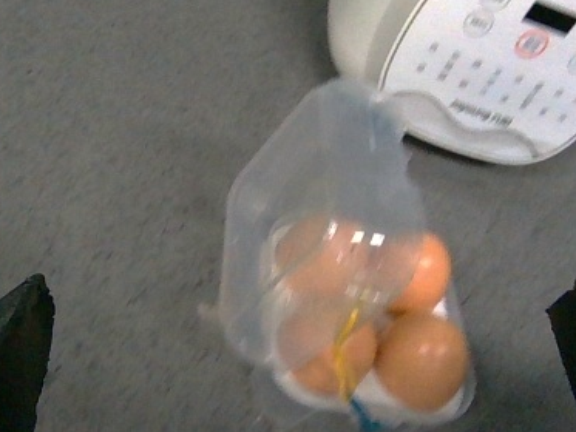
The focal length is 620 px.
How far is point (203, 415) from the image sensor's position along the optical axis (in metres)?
0.274

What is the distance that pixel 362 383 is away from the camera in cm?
26.0

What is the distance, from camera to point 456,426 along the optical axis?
0.321 meters

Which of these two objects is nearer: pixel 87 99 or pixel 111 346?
pixel 111 346

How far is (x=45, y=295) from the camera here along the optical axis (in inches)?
3.91

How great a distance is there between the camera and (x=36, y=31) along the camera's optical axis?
0.399 metres

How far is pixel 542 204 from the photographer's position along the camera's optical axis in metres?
0.476

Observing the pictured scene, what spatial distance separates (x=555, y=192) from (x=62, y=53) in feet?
1.251

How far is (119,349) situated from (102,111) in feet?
0.525

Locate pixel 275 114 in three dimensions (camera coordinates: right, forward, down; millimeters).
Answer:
(-9, 428, -71)

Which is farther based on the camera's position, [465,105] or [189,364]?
[465,105]

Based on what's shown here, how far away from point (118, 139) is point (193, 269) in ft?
0.325

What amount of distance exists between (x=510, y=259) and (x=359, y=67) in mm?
165

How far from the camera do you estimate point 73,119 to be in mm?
360

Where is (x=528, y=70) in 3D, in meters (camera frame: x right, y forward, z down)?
(0.151, 0.392, -0.092)

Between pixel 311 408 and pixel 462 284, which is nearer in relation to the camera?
pixel 311 408

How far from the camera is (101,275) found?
30.0 centimetres
